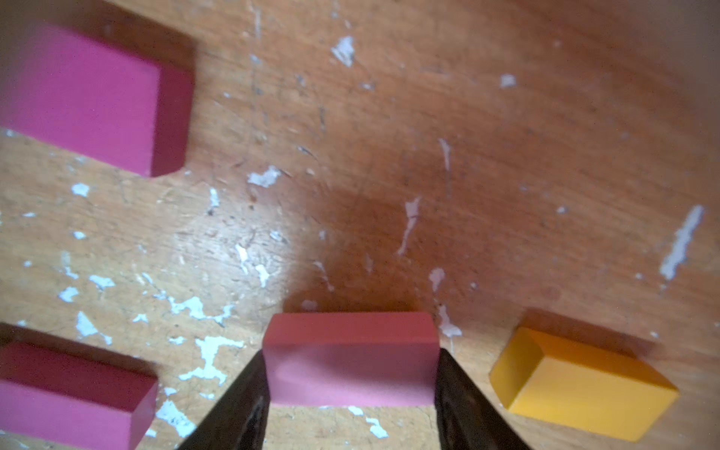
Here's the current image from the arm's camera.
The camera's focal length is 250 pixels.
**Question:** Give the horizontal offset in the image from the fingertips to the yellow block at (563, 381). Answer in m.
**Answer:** 0.082 metres to the right.

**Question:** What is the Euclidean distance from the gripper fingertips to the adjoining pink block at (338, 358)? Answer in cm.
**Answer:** 1.2 centimetres.

